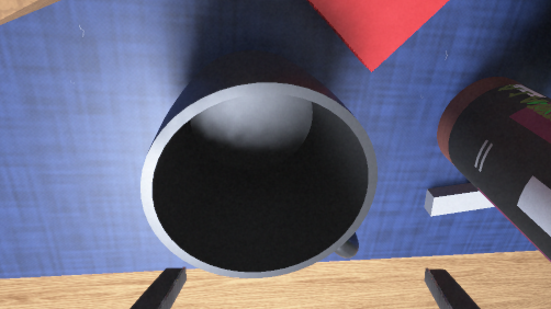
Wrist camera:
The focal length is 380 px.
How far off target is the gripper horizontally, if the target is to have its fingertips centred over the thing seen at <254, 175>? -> approximately 0.4 in
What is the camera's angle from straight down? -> approximately 30 deg
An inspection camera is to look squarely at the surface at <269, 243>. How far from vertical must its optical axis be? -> approximately 86 deg
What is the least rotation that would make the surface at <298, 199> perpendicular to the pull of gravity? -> approximately 83 deg
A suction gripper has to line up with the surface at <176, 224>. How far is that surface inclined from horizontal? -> approximately 87 deg
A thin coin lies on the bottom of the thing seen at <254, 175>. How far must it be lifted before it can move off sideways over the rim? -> approximately 3.0 in
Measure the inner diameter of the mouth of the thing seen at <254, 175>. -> approximately 3.5 in
